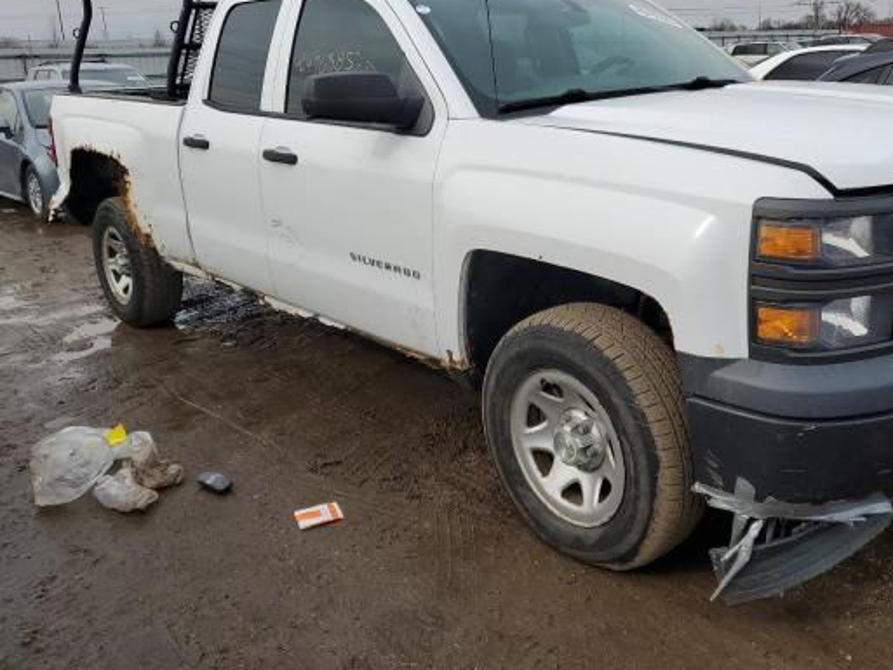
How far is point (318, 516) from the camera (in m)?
3.322
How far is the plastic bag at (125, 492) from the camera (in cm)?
345.3
